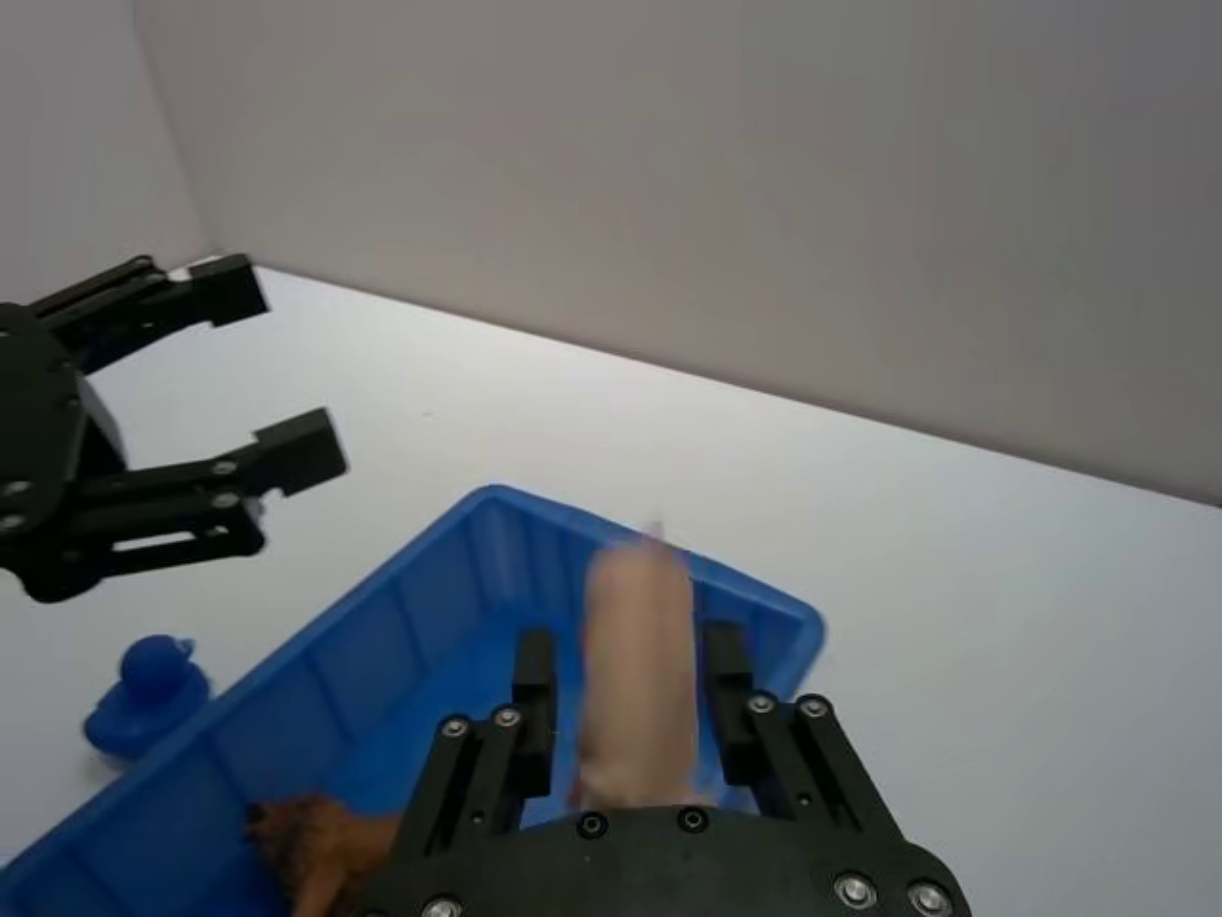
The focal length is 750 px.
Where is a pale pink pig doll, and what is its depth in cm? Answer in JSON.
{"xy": [638, 715], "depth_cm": 15.3}
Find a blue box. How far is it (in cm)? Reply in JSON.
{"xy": [337, 715], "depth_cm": 31.8}
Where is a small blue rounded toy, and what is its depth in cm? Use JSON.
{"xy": [163, 686], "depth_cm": 33.2}
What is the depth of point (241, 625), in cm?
40.1
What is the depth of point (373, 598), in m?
0.319
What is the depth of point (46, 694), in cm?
36.8
